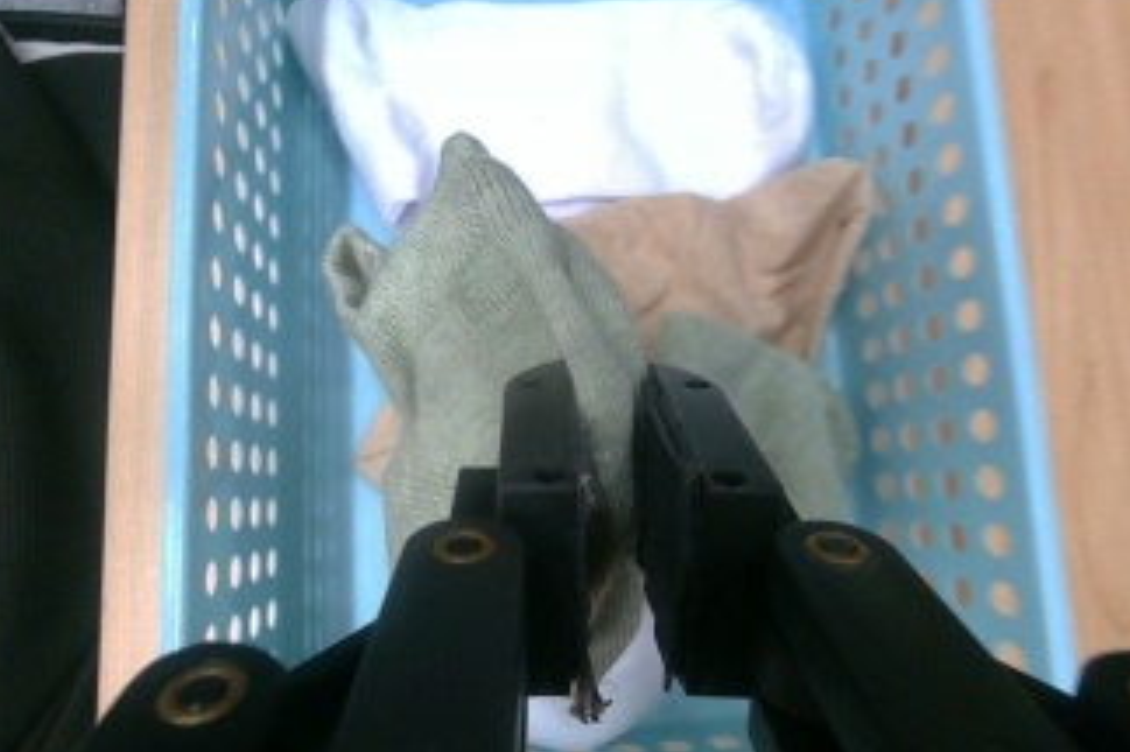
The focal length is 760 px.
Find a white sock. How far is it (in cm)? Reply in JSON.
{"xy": [631, 96], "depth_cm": 26.9}
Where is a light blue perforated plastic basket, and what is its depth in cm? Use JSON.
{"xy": [278, 561], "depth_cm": 23.2}
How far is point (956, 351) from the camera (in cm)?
21.2
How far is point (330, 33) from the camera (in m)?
0.26
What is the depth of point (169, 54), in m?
0.26
